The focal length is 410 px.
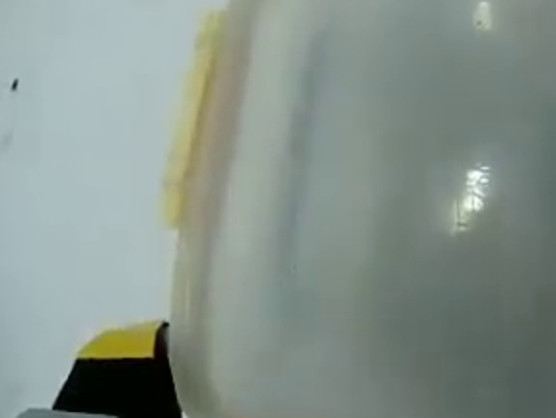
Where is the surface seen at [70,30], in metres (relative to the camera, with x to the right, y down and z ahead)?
(-0.170, -0.124, 0.271)

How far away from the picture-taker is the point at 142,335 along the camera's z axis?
10.1cm

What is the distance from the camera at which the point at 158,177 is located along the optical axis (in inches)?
8.15

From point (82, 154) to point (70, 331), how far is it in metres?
0.108

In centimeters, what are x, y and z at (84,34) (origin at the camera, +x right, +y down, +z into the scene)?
(-14.9, -11.5, 26.0)

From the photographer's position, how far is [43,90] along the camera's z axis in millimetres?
274

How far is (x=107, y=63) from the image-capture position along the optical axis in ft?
0.789

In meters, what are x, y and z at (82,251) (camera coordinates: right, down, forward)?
(-0.119, 0.029, 0.228)

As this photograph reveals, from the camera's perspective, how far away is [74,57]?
0.261 metres

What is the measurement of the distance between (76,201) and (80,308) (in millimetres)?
63

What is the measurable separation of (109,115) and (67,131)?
4.6cm

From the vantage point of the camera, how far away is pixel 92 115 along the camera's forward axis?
23.9 cm

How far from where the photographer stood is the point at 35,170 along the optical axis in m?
0.263

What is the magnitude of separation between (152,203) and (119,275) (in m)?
0.045

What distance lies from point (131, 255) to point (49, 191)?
94mm

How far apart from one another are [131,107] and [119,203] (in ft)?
0.175

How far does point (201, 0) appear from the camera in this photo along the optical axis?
213mm

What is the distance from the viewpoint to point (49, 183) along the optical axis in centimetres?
25.2
